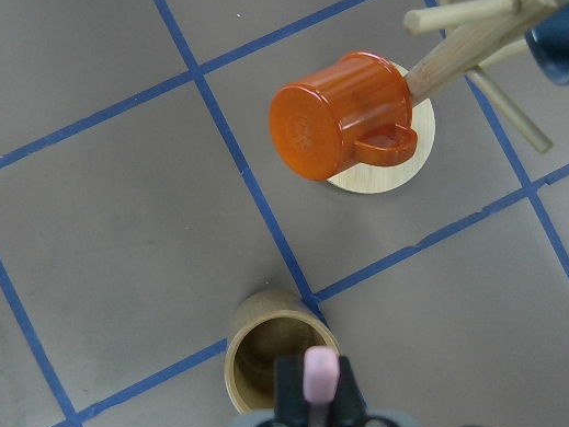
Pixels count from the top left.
What's the length of the vector from the spot at pixel (544,263) to the spot at pixel (437,112) in centimeters? No need to be exact.
approx. 18 cm

Depth to the spot at pixel (343,349), please. (Unit: centimeters) No need to be exact.
approx. 47 cm

how far apart the spot at pixel (280,180) and the spot at pixel (343,349)
(Unit: centimeters) No need to be exact.
approx. 17 cm

does the camera sit more than 20 cm from the spot at pixel (544,263)
(yes/no)
yes

please estimate depth for the spot at pixel (542,366)
(Unit: centimeters) No need to be exact.
approx. 49 cm

Measure the straight-line distance from the spot at pixel (109,331) to the spot at pixel (471,365). (Unit: centimeters) No need to be exact.
approx. 33 cm

Estimate the distance between the camera and the spot at pixel (109,331). (Unit: centimeters) No need to be exact.
approx. 46 cm

